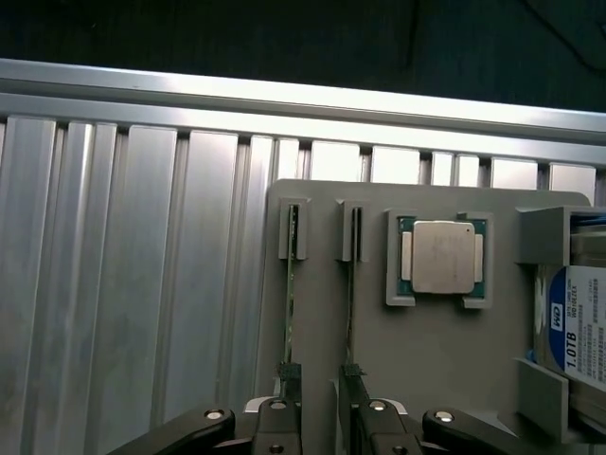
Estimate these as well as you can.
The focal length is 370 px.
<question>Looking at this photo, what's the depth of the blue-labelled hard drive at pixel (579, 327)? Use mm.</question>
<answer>192 millimeters, roughly.</answer>
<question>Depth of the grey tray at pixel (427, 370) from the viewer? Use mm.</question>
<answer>Depth: 231 millimeters.</answer>
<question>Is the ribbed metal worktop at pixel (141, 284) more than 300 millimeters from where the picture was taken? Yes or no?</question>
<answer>no</answer>
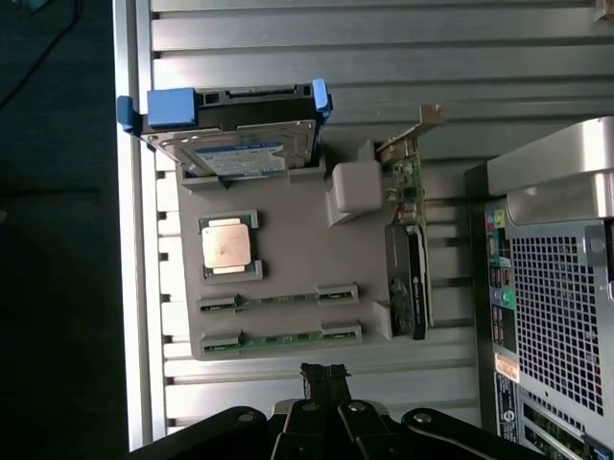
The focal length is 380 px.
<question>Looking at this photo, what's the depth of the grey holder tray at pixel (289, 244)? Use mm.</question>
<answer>360 millimeters, roughly.</answer>
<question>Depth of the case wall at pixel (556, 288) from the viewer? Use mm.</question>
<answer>Depth: 263 millimeters.</answer>
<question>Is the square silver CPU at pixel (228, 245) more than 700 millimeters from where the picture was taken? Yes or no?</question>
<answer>no</answer>
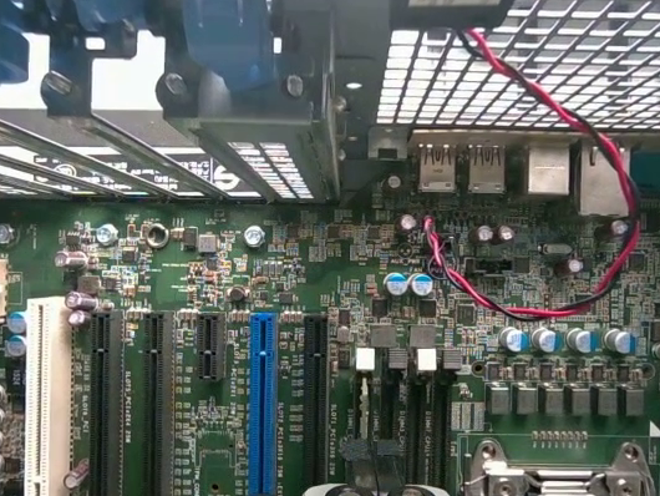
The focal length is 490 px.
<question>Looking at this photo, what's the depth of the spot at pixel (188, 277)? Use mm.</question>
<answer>195 millimeters, roughly.</answer>
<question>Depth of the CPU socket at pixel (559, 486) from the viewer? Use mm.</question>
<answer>Depth: 181 millimeters.</answer>
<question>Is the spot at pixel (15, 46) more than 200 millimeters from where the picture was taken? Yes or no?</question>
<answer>no</answer>
